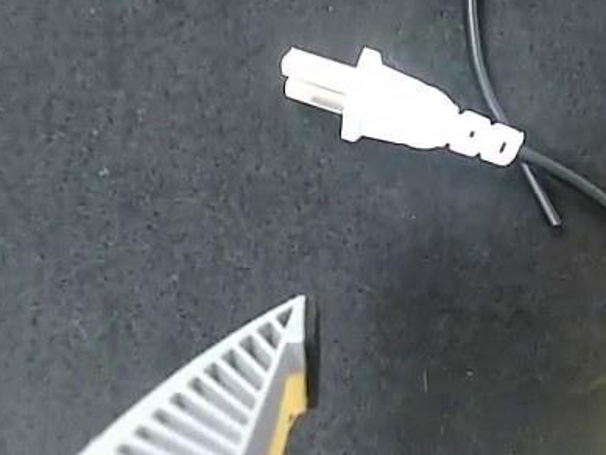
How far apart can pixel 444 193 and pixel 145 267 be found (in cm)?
7.2

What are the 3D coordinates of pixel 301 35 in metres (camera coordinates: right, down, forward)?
(0.000, -0.046, 0.169)

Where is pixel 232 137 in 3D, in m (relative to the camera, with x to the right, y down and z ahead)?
(-0.017, -0.021, 0.168)

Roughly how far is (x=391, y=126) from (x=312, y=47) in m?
0.03

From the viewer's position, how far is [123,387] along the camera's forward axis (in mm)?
166

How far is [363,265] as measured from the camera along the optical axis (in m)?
0.16

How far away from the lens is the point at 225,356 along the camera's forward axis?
11.0 cm

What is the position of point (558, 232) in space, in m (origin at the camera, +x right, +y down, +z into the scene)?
(0.059, 0.001, 0.160)

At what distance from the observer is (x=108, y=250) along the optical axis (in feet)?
0.55

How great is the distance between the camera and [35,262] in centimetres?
17.0

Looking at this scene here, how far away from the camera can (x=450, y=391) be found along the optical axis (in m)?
0.16

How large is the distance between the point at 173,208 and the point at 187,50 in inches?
1.49

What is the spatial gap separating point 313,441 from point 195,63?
3.63 inches

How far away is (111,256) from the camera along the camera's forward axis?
16.9 centimetres

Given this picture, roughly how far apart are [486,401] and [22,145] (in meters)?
0.12

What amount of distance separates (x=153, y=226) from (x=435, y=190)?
0.07 m

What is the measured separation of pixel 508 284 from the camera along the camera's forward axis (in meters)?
0.16

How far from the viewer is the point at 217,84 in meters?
0.17

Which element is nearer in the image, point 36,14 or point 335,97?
point 335,97
